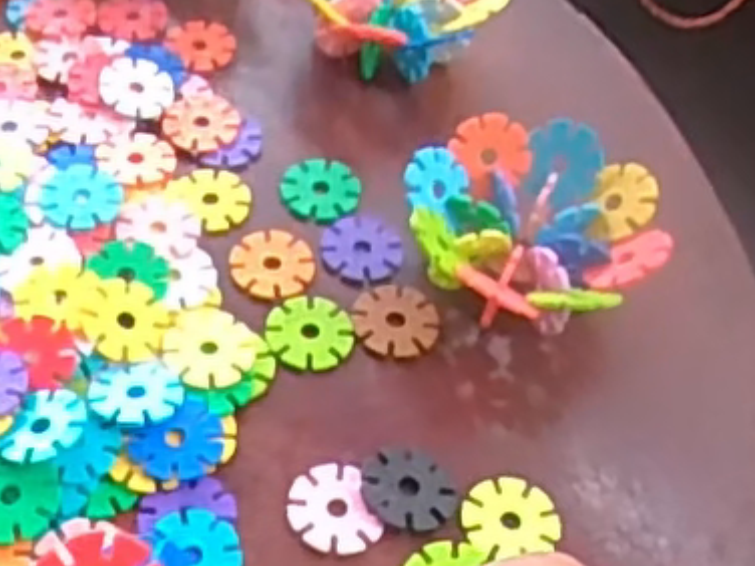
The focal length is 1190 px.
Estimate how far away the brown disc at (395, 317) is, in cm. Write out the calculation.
Edge pixels: (352, 321), (441, 321)
Actual size: about 3.3 cm
Size in the image = 441 - 352 = 89 px
Depth = focal length * actual size / size in the image = 1190 * 3.3 / 89 = 44.1 cm
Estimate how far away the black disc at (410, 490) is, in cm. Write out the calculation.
Edge pixels: (362, 494), (458, 494)
Actual size: about 3.2 cm
Size in the image = 458 - 362 = 96 px
Depth = focal length * actual size / size in the image = 1190 * 3.2 / 96 = 39.7 cm
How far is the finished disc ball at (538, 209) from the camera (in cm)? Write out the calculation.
Edge pixels: (413, 238), (674, 239)
Actual size: about 9.6 cm
Size in the image = sqrt((674 - 413)^2 + (239 - 238)^2) = 261 px
Depth = focal length * actual size / size in the image = 1190 * 9.6 / 261 = 43.8 cm
